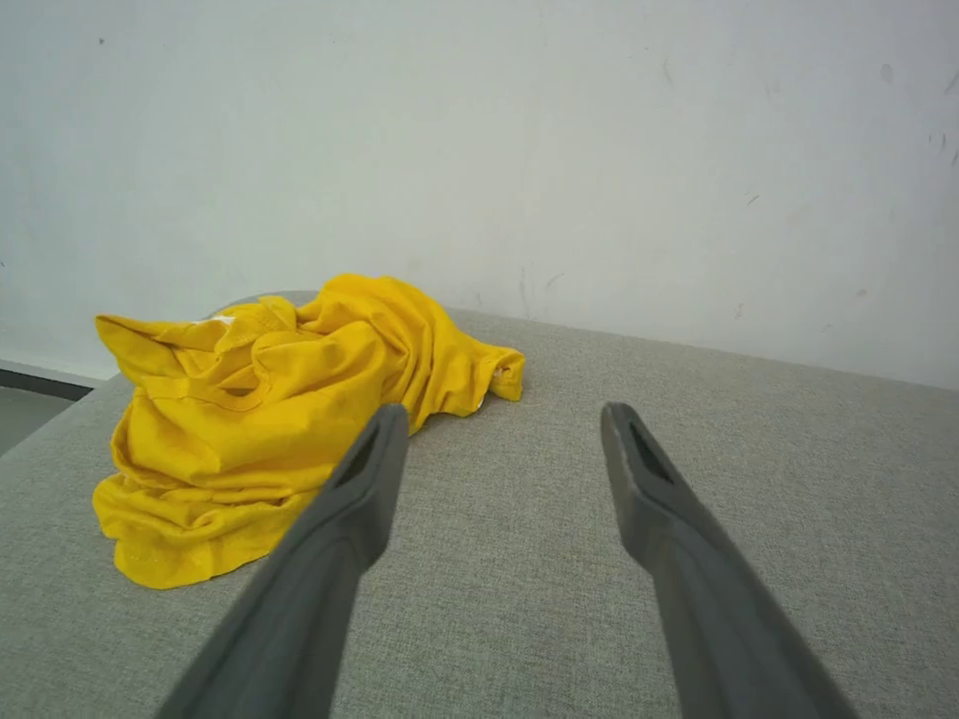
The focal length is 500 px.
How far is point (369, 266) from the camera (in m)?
0.652
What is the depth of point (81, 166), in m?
0.643
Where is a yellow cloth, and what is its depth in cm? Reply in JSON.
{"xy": [265, 382], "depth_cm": 27.5}
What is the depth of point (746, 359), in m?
0.461
